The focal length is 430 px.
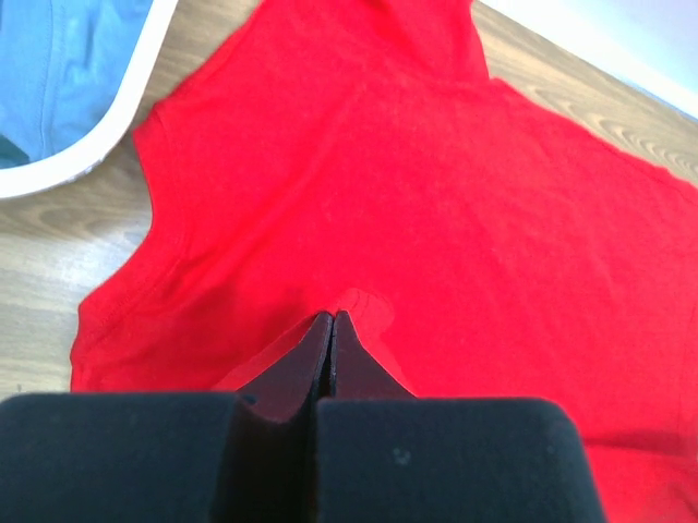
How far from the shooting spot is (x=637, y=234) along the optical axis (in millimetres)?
464

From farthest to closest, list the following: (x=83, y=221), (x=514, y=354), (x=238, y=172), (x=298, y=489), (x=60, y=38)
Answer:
(x=514, y=354) > (x=238, y=172) > (x=83, y=221) > (x=60, y=38) > (x=298, y=489)

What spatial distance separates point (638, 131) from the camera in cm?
48.4

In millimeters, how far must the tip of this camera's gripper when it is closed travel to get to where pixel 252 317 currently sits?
171

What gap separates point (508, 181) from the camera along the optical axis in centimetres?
40.6

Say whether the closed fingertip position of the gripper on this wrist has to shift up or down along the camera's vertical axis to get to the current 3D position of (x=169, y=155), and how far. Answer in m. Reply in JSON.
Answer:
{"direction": "up", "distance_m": 0.094}

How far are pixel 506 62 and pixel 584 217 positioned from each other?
0.575 feet

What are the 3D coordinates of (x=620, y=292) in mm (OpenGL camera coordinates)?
(283, -27, -447)

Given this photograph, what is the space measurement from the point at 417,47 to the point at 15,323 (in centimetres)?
36.7

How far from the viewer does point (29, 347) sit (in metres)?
0.261

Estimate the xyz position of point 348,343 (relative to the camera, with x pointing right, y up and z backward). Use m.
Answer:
(-0.001, -0.020, -0.110)

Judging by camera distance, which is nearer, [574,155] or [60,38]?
[60,38]

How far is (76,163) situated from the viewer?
204 millimetres

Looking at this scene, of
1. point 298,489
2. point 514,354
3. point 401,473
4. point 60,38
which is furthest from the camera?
point 514,354

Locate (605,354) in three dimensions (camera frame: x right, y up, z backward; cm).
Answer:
(25.9, -9.0, -43.1)

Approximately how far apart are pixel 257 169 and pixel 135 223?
0.306ft

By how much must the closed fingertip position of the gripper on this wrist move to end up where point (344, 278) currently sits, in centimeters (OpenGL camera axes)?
(0.0, 1.0, -18.7)

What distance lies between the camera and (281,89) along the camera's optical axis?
13.02 inches

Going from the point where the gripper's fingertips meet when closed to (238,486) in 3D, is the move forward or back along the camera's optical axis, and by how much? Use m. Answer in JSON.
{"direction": "back", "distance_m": 0.110}

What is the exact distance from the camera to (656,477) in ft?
1.440

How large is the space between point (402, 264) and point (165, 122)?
0.677 ft

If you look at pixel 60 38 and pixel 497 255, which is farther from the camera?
pixel 497 255

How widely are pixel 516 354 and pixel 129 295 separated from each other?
32.3 centimetres

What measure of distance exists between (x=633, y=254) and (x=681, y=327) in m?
0.108

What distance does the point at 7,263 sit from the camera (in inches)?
10.28

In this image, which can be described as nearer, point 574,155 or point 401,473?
point 401,473

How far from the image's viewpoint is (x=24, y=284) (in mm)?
263
